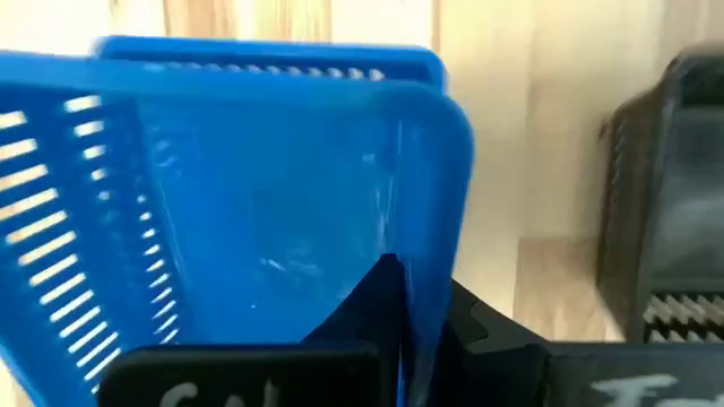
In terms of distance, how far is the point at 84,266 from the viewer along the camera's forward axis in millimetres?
136

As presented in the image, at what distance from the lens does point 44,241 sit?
12.3 centimetres

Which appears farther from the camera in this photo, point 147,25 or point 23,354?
point 147,25

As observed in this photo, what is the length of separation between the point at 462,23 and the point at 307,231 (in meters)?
0.12

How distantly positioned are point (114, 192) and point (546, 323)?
0.683 ft

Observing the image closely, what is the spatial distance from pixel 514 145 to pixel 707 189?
0.09 m

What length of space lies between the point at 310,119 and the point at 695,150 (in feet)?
0.55

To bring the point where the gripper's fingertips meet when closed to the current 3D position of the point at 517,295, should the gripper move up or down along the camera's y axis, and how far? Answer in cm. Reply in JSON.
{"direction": "down", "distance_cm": 2.5}

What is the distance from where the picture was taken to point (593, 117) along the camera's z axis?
6.41 inches

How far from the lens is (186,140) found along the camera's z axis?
15.9 cm

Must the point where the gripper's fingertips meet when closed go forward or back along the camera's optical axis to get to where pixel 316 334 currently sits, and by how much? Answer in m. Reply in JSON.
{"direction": "back", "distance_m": 0.046}

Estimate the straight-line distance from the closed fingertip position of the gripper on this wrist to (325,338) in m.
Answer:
0.05

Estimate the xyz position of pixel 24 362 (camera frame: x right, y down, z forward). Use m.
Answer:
(-0.109, 0.049, 0.116)

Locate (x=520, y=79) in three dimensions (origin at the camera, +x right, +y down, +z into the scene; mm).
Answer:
(69, -57, 162)

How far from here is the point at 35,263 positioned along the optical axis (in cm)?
12.0

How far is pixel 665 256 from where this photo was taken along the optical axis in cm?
16.8

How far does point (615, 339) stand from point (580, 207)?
0.07 metres

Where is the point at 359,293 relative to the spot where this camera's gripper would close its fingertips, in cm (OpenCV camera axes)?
(-1.1, -0.1, -3.1)

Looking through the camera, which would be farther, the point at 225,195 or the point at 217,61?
the point at 225,195

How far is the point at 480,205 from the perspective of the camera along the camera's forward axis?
0.575ft

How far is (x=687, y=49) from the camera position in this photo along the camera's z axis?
6.07 inches

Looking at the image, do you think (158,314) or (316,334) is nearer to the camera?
(316,334)

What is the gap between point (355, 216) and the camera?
166 millimetres

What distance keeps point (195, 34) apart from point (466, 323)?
0.571ft

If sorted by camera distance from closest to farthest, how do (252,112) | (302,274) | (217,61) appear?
1. (217,61)
2. (252,112)
3. (302,274)

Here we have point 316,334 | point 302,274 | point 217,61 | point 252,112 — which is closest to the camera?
point 316,334

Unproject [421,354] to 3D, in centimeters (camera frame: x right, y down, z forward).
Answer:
(1.1, 3.0, 7.4)
